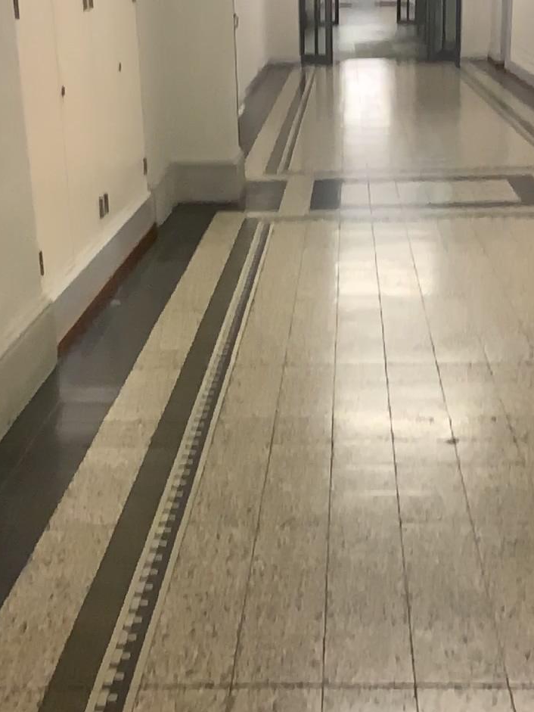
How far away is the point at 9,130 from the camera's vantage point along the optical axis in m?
4.39

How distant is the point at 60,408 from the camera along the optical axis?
448cm

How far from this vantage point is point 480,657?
9.03 feet

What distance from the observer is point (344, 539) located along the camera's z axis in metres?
3.39

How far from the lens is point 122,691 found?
2677 mm

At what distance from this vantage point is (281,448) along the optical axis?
4049 mm

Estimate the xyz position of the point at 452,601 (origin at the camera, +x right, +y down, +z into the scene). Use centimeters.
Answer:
(46, 61, 302)

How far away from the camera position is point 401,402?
14.5ft

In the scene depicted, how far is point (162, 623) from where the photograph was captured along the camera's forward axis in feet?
9.73

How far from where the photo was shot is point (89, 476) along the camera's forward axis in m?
3.87
